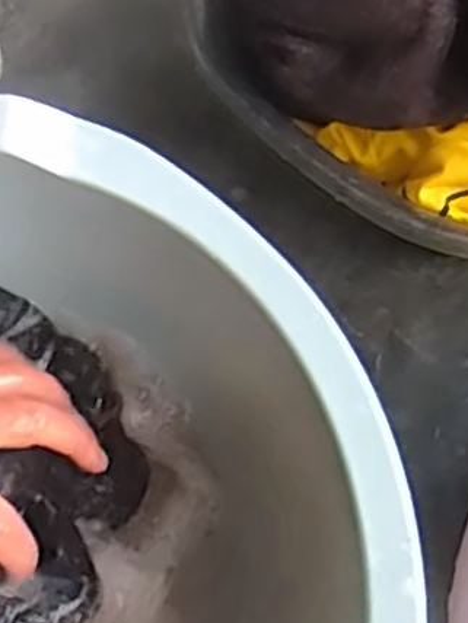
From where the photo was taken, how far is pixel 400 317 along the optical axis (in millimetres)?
530

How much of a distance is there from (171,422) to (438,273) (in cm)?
18.8

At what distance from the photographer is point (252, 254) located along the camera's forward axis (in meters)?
0.356

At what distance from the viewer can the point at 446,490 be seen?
1.611 feet

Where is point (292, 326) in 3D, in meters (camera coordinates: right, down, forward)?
(0.023, 0.005, 0.345)

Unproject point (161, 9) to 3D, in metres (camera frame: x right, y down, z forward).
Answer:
(-0.049, -0.207, 0.606)

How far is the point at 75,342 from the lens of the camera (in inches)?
18.93

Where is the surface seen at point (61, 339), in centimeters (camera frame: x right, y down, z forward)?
(-9.0, 1.4, 47.7)

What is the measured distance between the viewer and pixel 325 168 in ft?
1.475

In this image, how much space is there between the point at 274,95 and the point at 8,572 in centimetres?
26.5

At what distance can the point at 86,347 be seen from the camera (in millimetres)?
482

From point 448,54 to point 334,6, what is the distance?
61 mm

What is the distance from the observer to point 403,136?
474mm

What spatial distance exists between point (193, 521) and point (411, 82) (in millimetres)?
252

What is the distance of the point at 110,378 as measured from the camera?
18.74 inches

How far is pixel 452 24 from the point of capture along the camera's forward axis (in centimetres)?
41.6
